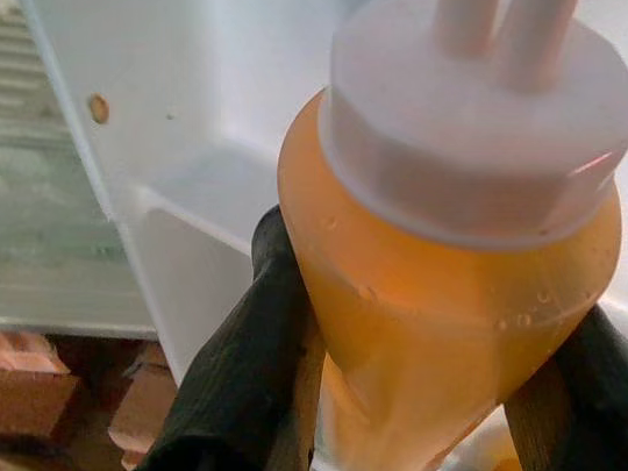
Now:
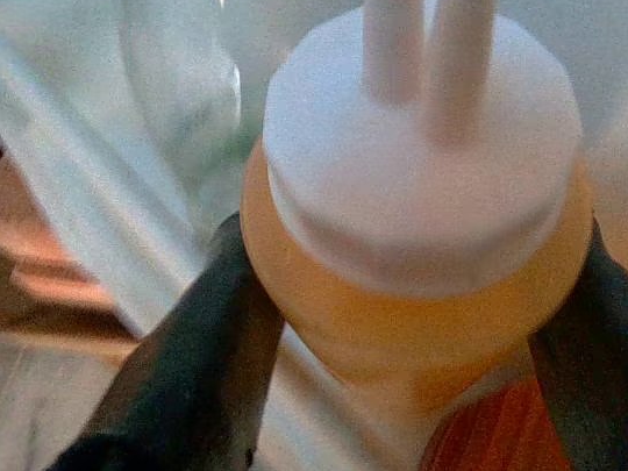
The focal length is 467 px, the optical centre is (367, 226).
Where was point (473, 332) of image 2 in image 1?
moved
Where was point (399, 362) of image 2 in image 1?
moved
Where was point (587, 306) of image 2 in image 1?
on the gripper
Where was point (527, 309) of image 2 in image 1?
moved
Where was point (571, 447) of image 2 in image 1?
on the gripper
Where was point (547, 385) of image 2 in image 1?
on the gripper
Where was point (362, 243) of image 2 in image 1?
moved
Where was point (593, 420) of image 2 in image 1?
on the gripper
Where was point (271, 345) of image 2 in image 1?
on the gripper
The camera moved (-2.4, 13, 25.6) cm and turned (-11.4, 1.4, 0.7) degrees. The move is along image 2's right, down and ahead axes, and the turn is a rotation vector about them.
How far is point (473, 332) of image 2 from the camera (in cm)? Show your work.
Same point in image 1: it moved, so can't triangulate
Estimated depth: about 6.1 cm
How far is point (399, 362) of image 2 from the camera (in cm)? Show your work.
Same point in image 1: it moved, so can't triangulate
Estimated depth: about 6.2 cm
